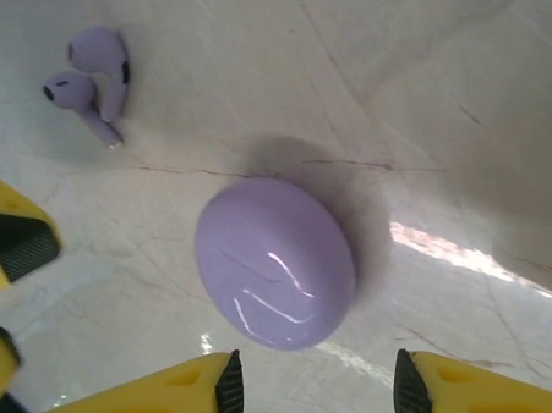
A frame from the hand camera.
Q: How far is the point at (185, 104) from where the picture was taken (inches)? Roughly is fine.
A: 6 in
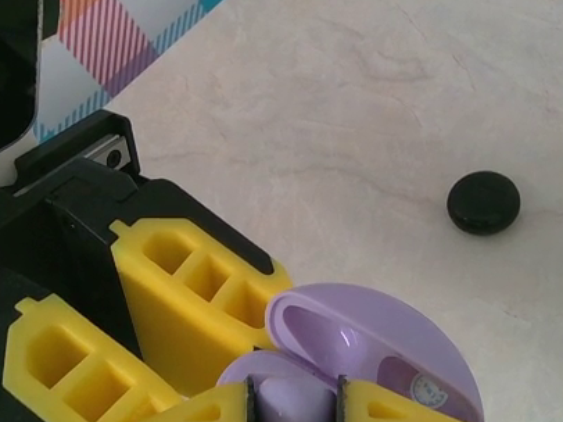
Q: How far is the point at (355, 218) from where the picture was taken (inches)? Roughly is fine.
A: 17 in
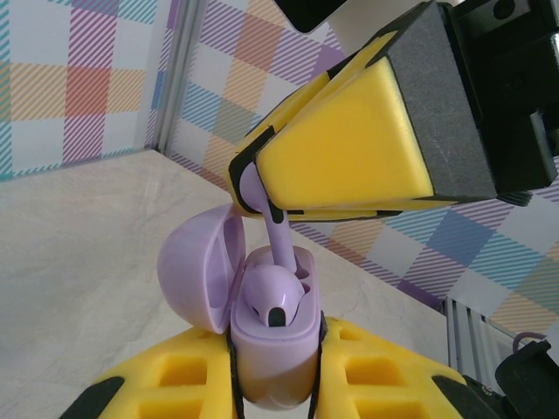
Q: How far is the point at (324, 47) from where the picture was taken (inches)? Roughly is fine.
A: 26 in
